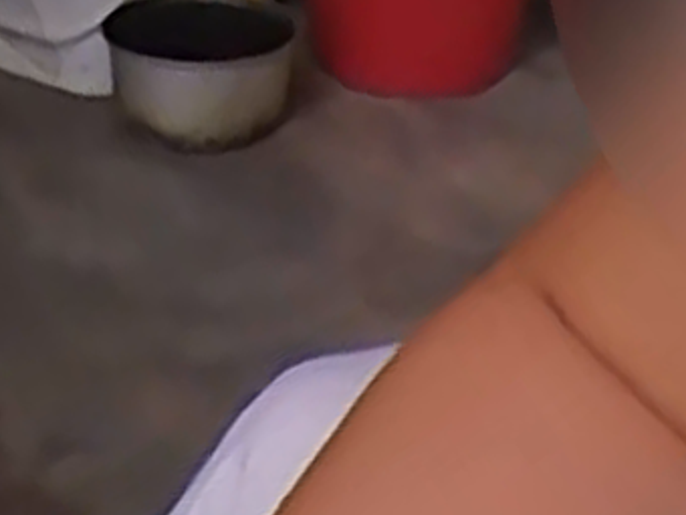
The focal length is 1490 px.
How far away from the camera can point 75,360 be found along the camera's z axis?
127.5cm

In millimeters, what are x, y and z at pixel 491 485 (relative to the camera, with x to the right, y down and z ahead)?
(37, 57, 373)

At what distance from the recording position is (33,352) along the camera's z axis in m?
1.25

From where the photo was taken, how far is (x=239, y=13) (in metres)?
1.65

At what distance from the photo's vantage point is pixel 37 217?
136.6 cm

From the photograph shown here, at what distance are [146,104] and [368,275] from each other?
1.016ft

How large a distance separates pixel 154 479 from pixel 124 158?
38.8 cm

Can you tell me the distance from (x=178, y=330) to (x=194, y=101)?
307 millimetres

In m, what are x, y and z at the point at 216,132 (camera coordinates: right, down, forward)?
(-0.134, -0.133, 1.577)

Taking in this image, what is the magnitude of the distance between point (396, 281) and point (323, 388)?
3.113 ft

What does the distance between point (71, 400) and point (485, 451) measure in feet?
2.99

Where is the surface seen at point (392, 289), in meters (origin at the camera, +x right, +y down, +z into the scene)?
(0.046, 0.031, 1.428)

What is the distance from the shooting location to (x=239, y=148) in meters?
1.58

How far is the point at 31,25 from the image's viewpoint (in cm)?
161.4

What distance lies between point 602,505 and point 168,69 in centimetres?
121.7

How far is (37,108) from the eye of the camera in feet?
5.04

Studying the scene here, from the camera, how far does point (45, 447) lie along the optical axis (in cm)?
118.9

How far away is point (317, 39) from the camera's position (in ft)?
5.30
